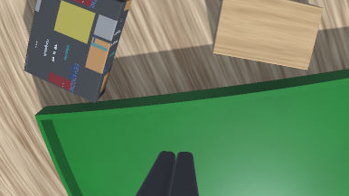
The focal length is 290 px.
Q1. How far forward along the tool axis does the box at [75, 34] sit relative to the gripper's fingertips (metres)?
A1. The box at [75, 34]: 0.079 m.

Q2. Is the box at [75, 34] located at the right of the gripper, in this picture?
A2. No.

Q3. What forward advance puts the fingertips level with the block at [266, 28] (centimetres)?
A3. Approx. 7.0 cm.

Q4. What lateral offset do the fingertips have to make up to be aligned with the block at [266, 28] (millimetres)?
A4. Estimate: 48 mm right.

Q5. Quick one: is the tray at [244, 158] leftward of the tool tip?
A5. No.

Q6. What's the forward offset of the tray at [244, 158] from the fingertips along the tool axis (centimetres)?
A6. Something like 9.7 cm.

